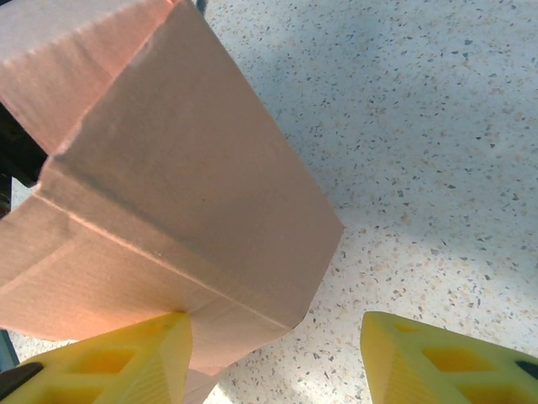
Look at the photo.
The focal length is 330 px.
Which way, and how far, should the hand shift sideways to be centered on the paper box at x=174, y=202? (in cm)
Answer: 2.3 cm to the left
